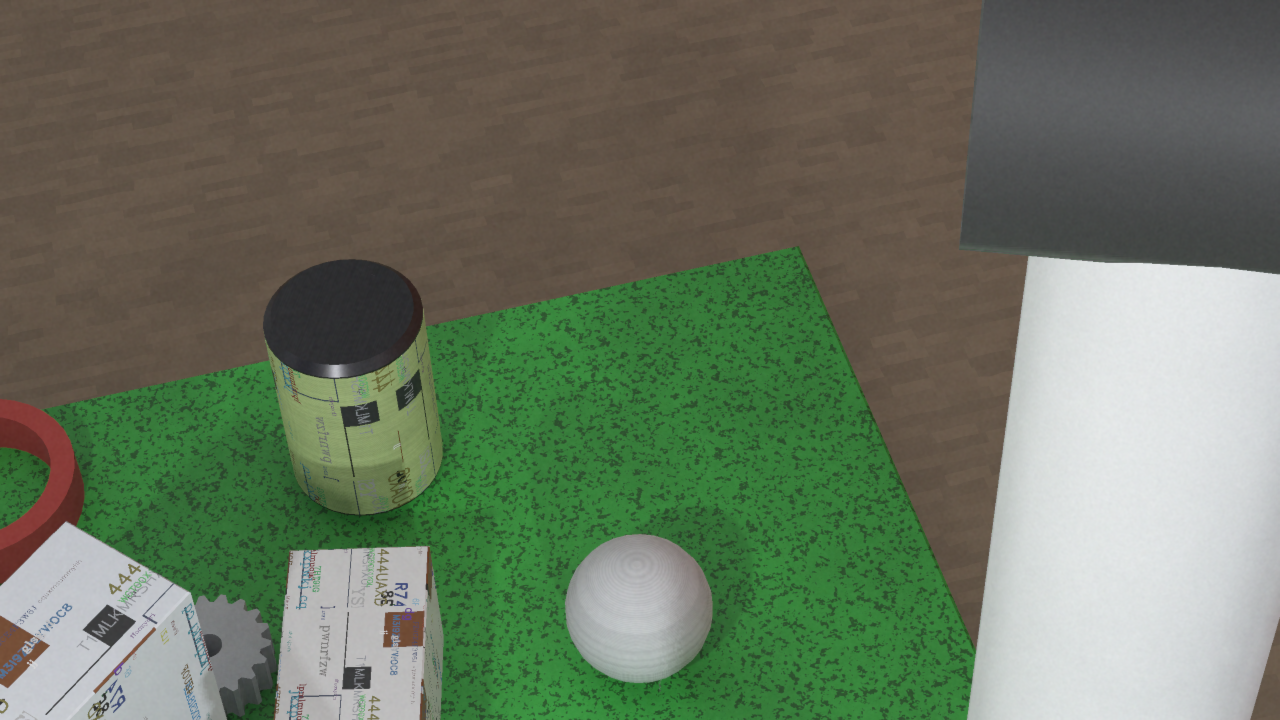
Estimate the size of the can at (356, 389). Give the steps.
Actual size: about 12.5 cm
Edge pixels: (331, 261), (381, 512)
Size in the image = sqrt((381 - 331)^2 + (512 - 261)^2) = 256 px
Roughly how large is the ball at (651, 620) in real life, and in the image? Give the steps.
Actual size: about 6.5 cm
Edge pixels: (587, 556), (691, 660)
Size in the image = sqrt((691 - 587)^2 + (660 - 556)^2) = 147 px
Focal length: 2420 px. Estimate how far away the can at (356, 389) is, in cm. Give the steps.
Distance = focal length * actual size / size in the image = 2420 * 12.5 / 256 = 118.2 cm
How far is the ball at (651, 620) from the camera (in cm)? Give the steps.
Distance = focal length * actual size / size in the image = 2420 * 6.5 / 147 = 107.0 cm
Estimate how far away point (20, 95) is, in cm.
233.7
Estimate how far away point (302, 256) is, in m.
2.18
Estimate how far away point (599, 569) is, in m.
1.07
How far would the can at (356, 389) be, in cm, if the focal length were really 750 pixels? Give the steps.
Distance = focal length * actual size / size in the image = 750 * 12.5 / 256 = 36.6 cm
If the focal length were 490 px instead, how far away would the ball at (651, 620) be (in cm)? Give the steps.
Distance = focal length * actual size / size in the image = 490 * 6.5 / 147 = 21.7 cm
